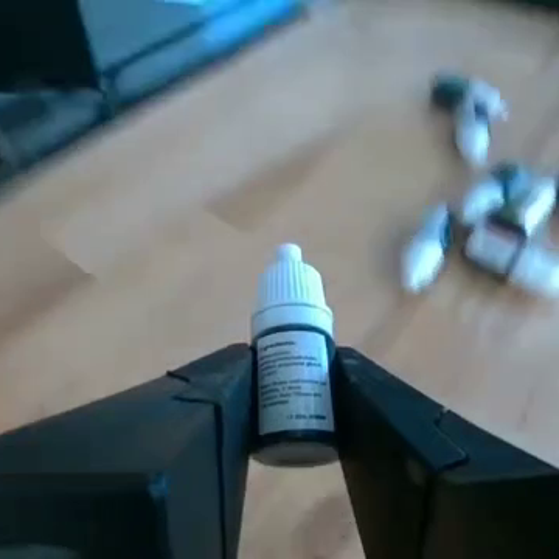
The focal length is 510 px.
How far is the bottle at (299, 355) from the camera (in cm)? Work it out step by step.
Physical size: about 1.7 cm
Edge pixels: (253, 355), (336, 355)
Size in pixels = 336 - 253 = 83 px
Distance = focal length * physical size / size in pixels = 510 * 1.7 / 83 = 10.4 cm
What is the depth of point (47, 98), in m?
0.305
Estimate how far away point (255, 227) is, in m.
0.264
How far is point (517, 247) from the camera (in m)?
0.224
